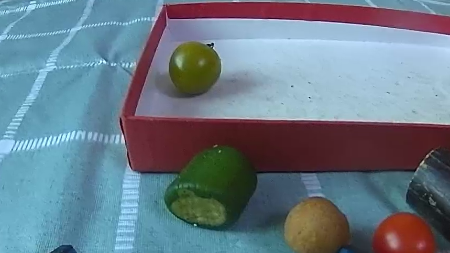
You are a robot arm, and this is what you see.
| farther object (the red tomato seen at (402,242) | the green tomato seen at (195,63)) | green tomato |
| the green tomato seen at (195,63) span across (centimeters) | 3 |
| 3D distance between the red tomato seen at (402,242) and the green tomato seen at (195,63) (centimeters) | 16 |
